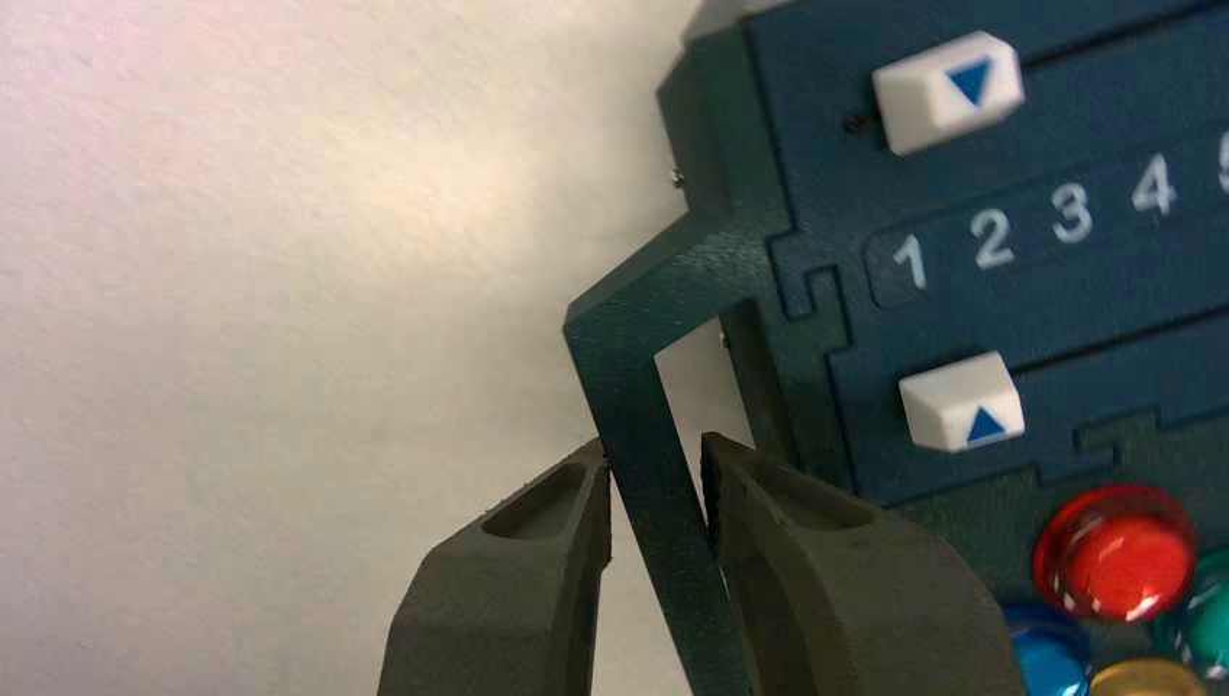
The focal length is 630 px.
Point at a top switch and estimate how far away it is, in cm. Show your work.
Location: (950, 90)
Endpoints: (934, 48), (964, 132)
Apparent size = √((964 − 934)² + (132 − 48)²) = 89 px
True size ≈ 1.4 cm
Distance = focal length × true size ÷ apparent size = 630 × 1.4 ÷ 89 = 9.9 cm
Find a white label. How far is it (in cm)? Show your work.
Location: (992, 225)
Endpoints: (987, 209), (995, 265)
Apparent size = √((995 − 987)² + (265 − 209)²) = 57 px
True size ≈ 1.0 cm
Distance = focal length × true size ÷ apparent size = 630 × 1.0 ÷ 57 = 11.1 cm
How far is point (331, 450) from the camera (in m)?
0.220
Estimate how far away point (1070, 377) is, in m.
0.121
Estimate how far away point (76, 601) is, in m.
0.238
